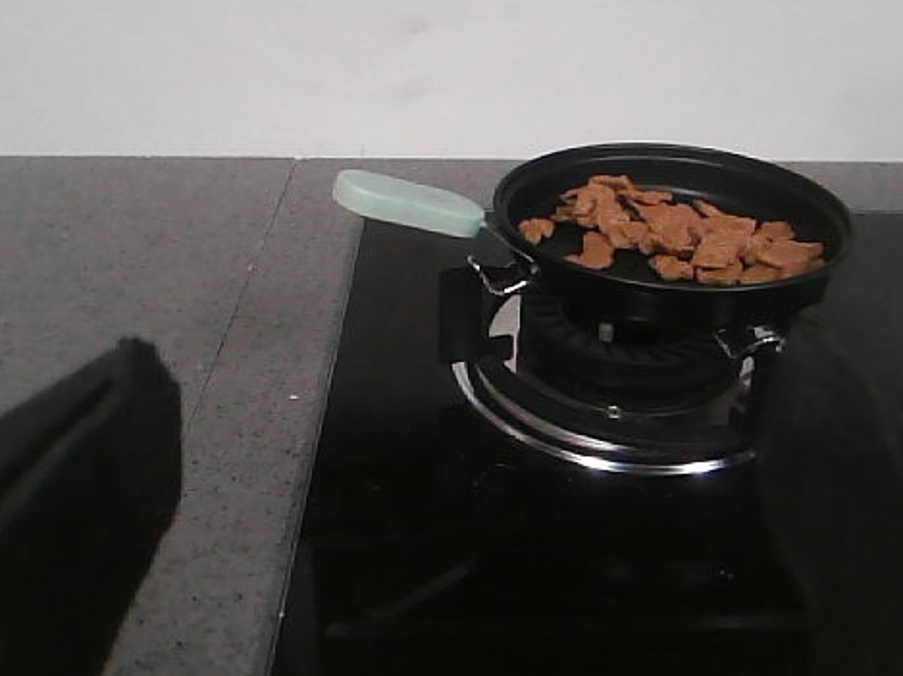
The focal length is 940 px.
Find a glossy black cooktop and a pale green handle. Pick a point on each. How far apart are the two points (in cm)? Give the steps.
Glossy black cooktop: pixel (476, 572), depth ~ 35.1 cm
Pale green handle: pixel (382, 197), depth ~ 37.3 cm
Offset in the image plane ~ 14.4 cm
Depth offset = 37.3 - 35.1 = 2.2 cm
Total distance = sqrt(offset in the image plane**2 + depth offset**2) = sqrt(14.4**2 + 2.2**2) = 14.6 cm
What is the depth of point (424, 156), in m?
0.721
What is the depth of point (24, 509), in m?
0.072
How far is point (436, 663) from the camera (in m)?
0.316
